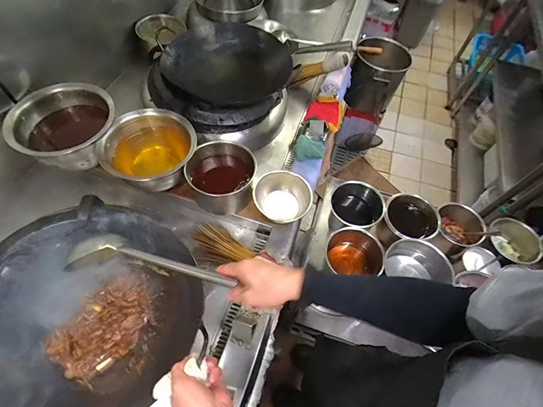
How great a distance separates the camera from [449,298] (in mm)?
434

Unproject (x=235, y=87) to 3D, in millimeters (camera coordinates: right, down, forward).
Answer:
(-123, -399, 1033)

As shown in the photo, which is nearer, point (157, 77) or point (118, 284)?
point (118, 284)

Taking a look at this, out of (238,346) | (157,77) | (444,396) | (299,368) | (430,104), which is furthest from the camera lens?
(430,104)

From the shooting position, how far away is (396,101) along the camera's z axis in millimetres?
2259

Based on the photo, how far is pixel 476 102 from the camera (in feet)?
6.570

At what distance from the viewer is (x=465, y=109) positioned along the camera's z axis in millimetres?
2099

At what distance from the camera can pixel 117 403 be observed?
1.906 feet

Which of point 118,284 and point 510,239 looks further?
point 510,239

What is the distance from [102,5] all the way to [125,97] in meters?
0.362

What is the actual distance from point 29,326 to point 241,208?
1.845 ft

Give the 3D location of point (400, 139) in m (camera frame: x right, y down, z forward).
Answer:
(0.885, -0.438, 2.060)

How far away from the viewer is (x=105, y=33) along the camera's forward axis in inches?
48.80

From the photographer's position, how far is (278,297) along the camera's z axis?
469 mm

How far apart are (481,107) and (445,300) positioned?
193.5cm

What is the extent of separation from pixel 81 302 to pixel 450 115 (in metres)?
2.500

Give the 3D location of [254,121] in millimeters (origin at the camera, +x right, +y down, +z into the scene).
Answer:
(-61, -290, 1063)

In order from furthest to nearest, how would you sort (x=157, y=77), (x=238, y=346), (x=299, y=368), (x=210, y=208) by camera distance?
(x=299, y=368) > (x=157, y=77) > (x=210, y=208) > (x=238, y=346)

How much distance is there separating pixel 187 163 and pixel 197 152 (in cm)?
4.3

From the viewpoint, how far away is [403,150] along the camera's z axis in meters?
2.014

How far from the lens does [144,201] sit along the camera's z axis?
98.7 cm

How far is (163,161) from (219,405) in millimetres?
719
